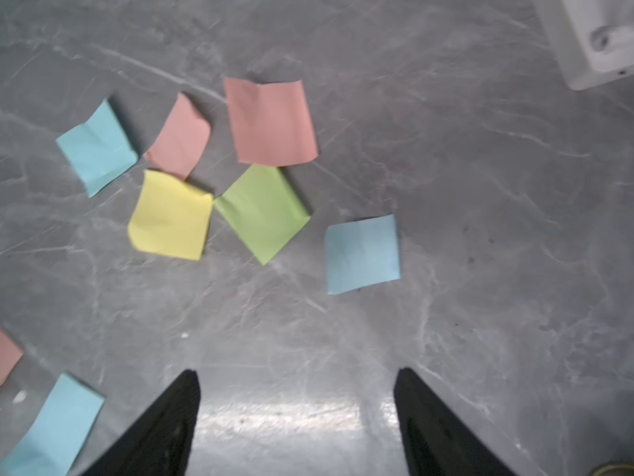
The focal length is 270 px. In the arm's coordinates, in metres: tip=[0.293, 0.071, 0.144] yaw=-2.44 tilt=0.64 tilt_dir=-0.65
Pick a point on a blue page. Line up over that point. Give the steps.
Blue page: at (361, 243)
Going straight down, the gripper lands at: (314, 324)
Offset right in the image ≈ 0.041 m
Offset up in the image ≈ 0.065 m
Image right, in the arm's axes = (cos(yaw), sin(yaw)) = (cos(-2.44), sin(-2.44)) = (-0.764, -0.645)
Image up, in the arm's axes = (-sin(yaw), cos(yaw)) = (0.645, -0.764)
Move = offset right × image right + offset up × image up = 0.041 × (-0.764, -0.645) + 0.065 × (0.645, -0.764) = (0.011, -0.076) m
New position = tip + move = (0.293, 0.071) + (0.011, -0.076) = (0.304, -0.005) m
Length of the move = √(0.011² + (-0.076)²) = 0.077 m
Lined up before moving (within 0.02 m)? 0.077 ≥ 0.02, so no
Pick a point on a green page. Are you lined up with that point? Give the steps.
Green page: at (260, 207)
Going straight down, the gripper lands at: (314, 324)
Offset right in the image ≈ -0.047 m
Offset up in the image ≈ 0.096 m
Image right, in the arm's axes = (cos(yaw), sin(yaw)) = (cos(-2.44), sin(-2.44)) = (-0.764, -0.645)
Image up, in the arm's axes = (-sin(yaw), cos(yaw)) = (0.645, -0.764)
Move = offset right × image right + offset up × image up = -0.047 × (-0.764, -0.645) + 0.096 × (0.645, -0.764) = (0.098, -0.043) m
New position = tip + move = (0.293, 0.071) + (0.098, -0.043) = (0.391, 0.028) m
Length of the move = √(0.098² + (-0.043)²) = 0.107 m
Lined up (within 0.02 m)? 0.107 ≥ 0.02, so no
